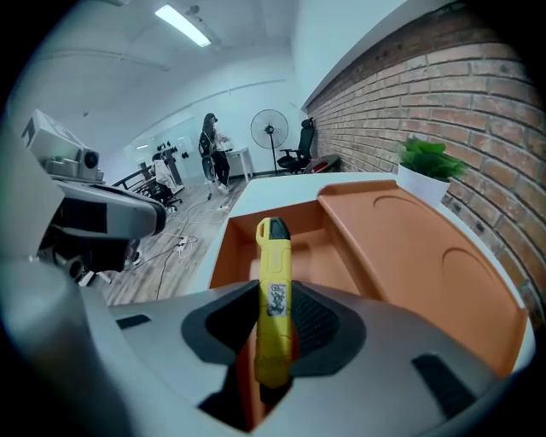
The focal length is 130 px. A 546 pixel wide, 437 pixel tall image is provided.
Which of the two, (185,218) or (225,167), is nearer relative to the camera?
(185,218)

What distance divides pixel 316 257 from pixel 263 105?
3.30 metres

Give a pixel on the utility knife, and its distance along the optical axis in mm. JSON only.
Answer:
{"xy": [273, 256], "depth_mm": 116}

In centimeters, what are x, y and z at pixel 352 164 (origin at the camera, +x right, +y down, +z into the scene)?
(68.3, -47.6, 98.4)

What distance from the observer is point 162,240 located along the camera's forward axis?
1.56 m

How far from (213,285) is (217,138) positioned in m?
2.87

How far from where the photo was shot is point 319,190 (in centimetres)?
16.5

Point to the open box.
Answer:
[409, 256]

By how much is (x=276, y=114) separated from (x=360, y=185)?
287.3cm

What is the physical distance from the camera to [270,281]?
10.8 centimetres

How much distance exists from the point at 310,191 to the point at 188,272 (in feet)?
4.52

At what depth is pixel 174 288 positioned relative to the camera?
0.95 m

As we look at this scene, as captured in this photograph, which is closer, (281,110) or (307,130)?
(307,130)

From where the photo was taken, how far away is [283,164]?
7.415 ft

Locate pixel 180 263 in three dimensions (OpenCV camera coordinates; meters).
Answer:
(-1.044, 0.495, 1.200)

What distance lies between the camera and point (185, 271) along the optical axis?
1110 millimetres

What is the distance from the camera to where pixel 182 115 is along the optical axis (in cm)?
239.5

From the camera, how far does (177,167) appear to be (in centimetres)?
325.5

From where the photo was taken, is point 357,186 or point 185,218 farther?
point 185,218
